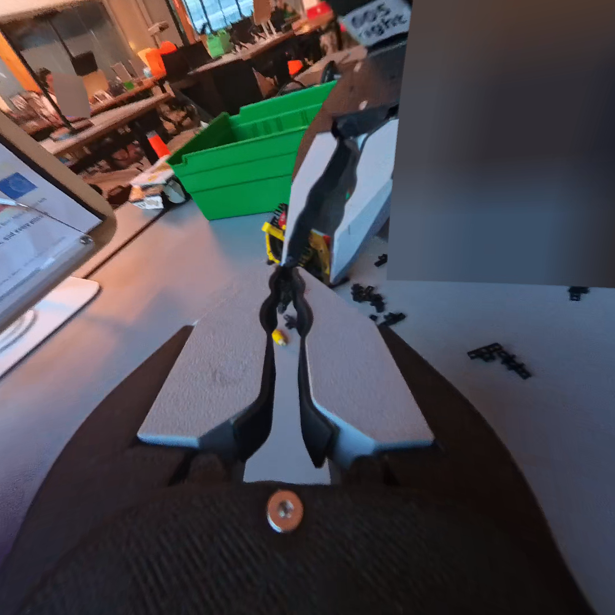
Prompt: Farther one, the grey table at (160, 308) or the black strip at (517, 367)? Answer in a sentence.
Response: In this photo, of the grey table at (160, 308) and the black strip at (517, 367), the more distant one is the grey table.

Prompt: What's the camera's distance to the spot at pixel (295, 539) in mm? Roughly is fine. Answer in a sentence.
Response: The camera is separated from the spot at pixel (295, 539) by 48 mm.

Prompt: How far does the camera sit from the spot at pixel (197, 408) in mm? Roughly is fine. Answer in a sentence.
Response: The z-distance from the camera to the spot at pixel (197, 408) is 70 mm.

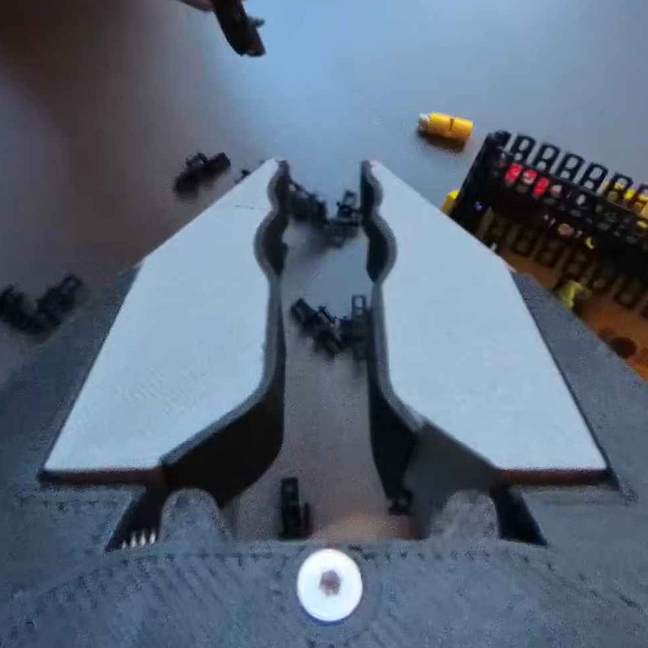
Prompt: Farther one, the half-built yellow-and-black tracked lego vehicle at (622, 249) or the spot at pixel (289, 22)? Answer in a sentence.
Response: In this photo, of the half-built yellow-and-black tracked lego vehicle at (622, 249) and the spot at pixel (289, 22), the more distant one is the spot at pixel (289, 22).

Prompt: What's the camera's distance to the spot at pixel (577, 80) in mm? Roughly is fine. Answer in a sentence.
Response: The camera is separated from the spot at pixel (577, 80) by 202 mm.

Prompt: How far does the camera sit from the spot at pixel (41, 259) in mm? Roughly is fine. Answer in a sentence.
Response: The z-distance from the camera to the spot at pixel (41, 259) is 184 mm.

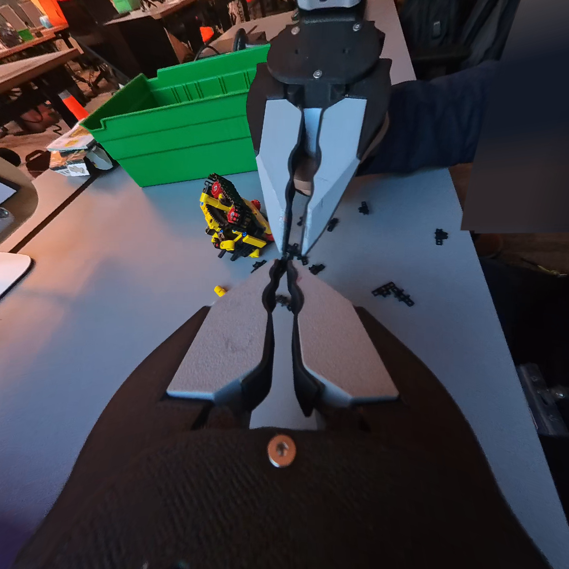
Prompt: Farther one, the grey table at (123, 277) or the spot at pixel (330, 357)? Answer in a sentence.
Response: In this photo, of the grey table at (123, 277) and the spot at pixel (330, 357), the more distant one is the grey table at (123, 277).

Prompt: What's the camera's distance to the green bin at (184, 123) in mm? Roughly is fine. Answer in a sentence.
Response: The camera is separated from the green bin at (184, 123) by 307 mm.

Prompt: How far does the camera sit from the spot at pixel (492, 445) in mm? Roughly is fine. Answer in a sentence.
Response: The z-distance from the camera to the spot at pixel (492, 445) is 141 mm.

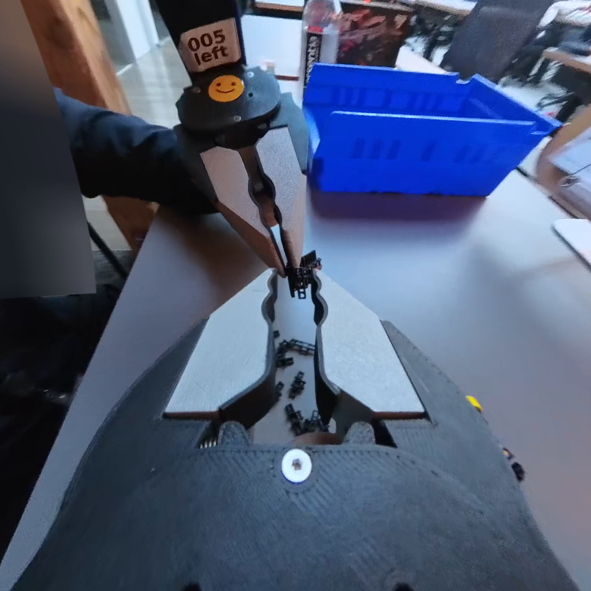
Prompt: Farther one, the blue bin at (416, 144) or the short black track strip at (300, 276)? Answer in a sentence.
Response: In this photo, of the blue bin at (416, 144) and the short black track strip at (300, 276), the more distant one is the blue bin.

Prompt: What's the camera's distance to the spot at pixel (94, 82) in mm? Roughly is fine. Answer in a sentence.
Response: The camera is separated from the spot at pixel (94, 82) by 719 mm.

Prompt: How far does the camera sit from the spot at pixel (105, 367) in mm? Roughly is fine. Answer in a sentence.
Response: The z-distance from the camera to the spot at pixel (105, 367) is 195 mm.

